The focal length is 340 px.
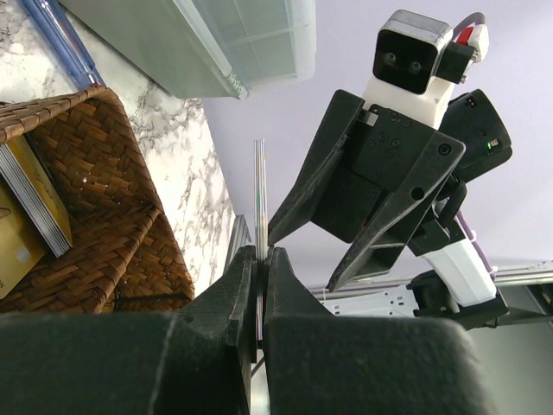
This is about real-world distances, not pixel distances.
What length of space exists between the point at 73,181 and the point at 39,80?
0.084 metres

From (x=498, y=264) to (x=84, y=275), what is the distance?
103.0 centimetres

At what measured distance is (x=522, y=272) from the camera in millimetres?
915

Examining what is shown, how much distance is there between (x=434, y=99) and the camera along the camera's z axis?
23.0cm

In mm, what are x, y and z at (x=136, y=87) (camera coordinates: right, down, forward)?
(-170, -148, 402)

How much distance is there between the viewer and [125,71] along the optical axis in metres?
0.381

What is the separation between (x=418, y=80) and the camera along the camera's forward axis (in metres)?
0.228

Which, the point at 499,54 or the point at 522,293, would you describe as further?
the point at 522,293

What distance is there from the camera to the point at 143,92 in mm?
418

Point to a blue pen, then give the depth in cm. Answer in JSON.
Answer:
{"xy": [60, 39], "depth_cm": 26.2}

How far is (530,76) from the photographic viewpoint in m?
0.620

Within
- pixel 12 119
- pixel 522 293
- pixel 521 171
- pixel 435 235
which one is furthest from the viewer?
pixel 522 293

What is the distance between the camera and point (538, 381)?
6.894 ft

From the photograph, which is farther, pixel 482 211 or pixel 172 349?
pixel 482 211

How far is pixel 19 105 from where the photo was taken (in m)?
0.181

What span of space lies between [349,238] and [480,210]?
0.707m

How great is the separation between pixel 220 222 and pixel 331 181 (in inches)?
18.27

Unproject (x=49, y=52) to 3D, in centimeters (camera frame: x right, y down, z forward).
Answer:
(-18.3, -12.7, 26.7)
